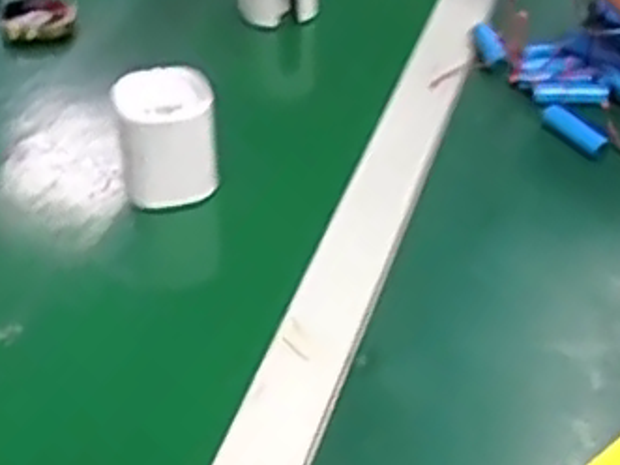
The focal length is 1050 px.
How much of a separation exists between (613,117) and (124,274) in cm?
34.2

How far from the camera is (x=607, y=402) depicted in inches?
20.61

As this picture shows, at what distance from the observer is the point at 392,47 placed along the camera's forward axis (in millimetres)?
1155

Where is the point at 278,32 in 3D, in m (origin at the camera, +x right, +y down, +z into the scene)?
(-0.024, -0.154, 0.810)

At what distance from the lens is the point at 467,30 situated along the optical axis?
809 millimetres

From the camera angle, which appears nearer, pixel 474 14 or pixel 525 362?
pixel 525 362

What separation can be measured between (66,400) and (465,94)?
0.339 meters

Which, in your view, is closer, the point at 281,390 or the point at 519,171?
the point at 281,390

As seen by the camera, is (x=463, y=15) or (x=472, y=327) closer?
(x=472, y=327)

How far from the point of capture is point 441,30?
2.700 feet

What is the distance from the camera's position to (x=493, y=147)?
2.243 ft

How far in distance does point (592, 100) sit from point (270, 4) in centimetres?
25.8

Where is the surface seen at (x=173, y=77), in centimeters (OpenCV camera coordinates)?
(-8.3, -9.3, 63.9)

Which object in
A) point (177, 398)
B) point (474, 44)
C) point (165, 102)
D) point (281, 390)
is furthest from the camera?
point (474, 44)

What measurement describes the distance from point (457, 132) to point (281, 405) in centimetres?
26.0

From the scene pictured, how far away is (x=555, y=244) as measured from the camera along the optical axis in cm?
61.7

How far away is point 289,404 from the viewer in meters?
0.508

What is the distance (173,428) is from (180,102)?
0.708 feet

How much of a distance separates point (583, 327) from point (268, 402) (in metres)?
0.179

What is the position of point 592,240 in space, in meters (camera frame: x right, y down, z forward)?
(0.169, 0.005, 0.621)

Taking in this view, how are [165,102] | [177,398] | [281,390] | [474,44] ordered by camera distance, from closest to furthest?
[281,390], [165,102], [177,398], [474,44]

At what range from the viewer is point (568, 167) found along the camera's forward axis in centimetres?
67.4

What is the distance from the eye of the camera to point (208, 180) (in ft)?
2.107
